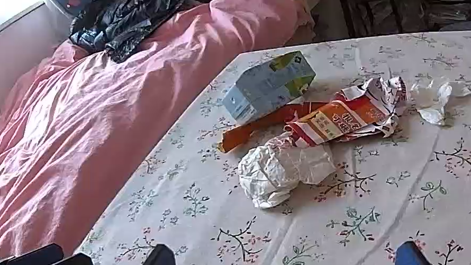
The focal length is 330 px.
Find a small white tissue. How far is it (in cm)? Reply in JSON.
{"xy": [274, 167], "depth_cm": 29.3}
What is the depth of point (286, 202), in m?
0.298
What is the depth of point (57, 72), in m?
1.043
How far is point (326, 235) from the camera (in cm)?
25.6
